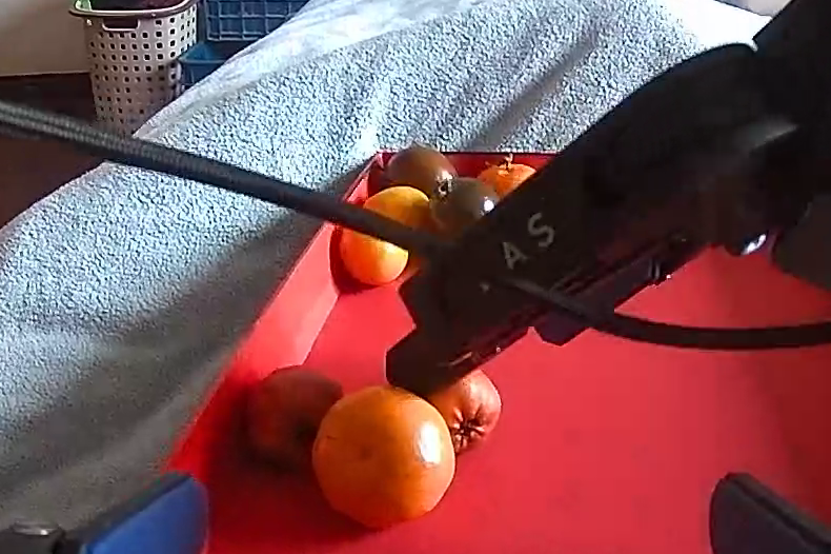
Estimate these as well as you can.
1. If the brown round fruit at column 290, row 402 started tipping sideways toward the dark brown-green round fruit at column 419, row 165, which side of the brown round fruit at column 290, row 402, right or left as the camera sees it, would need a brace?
right
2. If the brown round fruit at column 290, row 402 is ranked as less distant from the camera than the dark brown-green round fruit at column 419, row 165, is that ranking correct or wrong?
correct
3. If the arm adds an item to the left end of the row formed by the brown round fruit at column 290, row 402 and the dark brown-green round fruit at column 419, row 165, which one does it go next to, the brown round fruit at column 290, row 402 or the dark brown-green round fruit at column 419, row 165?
the brown round fruit
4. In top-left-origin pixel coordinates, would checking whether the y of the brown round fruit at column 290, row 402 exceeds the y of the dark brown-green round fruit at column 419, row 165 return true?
yes
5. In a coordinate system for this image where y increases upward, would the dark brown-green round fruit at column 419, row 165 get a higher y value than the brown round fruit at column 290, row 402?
yes
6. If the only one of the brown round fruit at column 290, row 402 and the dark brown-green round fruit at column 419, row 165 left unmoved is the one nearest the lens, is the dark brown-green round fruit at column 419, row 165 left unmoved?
no
